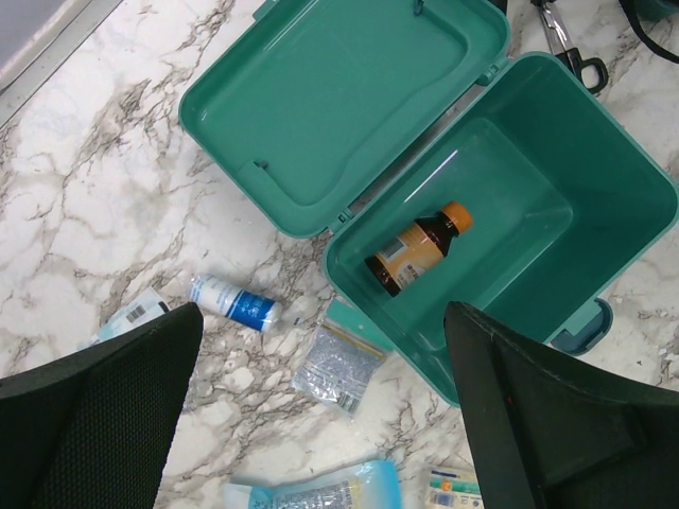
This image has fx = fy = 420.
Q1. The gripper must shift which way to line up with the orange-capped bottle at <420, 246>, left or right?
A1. Right

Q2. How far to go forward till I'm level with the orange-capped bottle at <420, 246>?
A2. 15.7 cm

